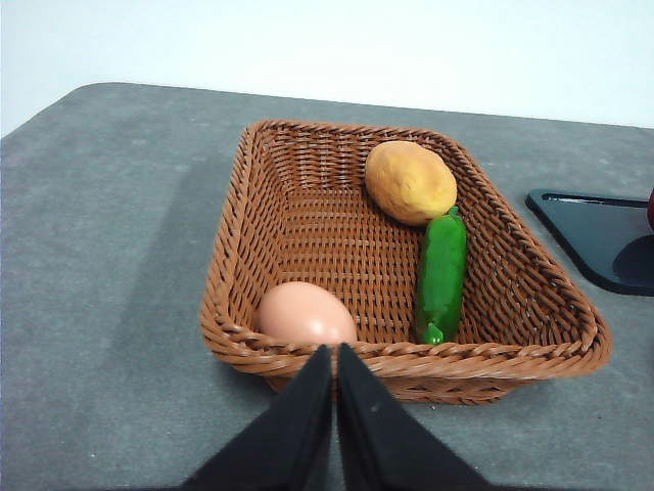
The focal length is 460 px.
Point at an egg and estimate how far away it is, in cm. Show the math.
Location: (298, 311)
Edges: (259, 312), (348, 312)
Span in the image = 348 - 259 = 89 px
Actual span ≈ 4.8 cm
Depth = focal length * actual span / span in the image = 460 * 4.8 / 89 = 24.8 cm
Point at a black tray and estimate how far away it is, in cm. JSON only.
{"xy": [605, 234], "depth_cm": 43.2}
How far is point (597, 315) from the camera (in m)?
0.232
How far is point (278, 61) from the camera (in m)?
0.667
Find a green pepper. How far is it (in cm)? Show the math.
Location: (439, 294)
Edges: (420, 273), (463, 277)
Span in the image = sqrt((463 - 420)^2 + (277 - 273)^2) = 43 px
Actual span ≈ 2.7 cm
Depth = focal length * actual span / span in the image = 460 * 2.7 / 43 = 28.9 cm
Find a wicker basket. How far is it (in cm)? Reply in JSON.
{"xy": [300, 220], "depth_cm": 39.3}
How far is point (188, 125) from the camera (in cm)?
56.7
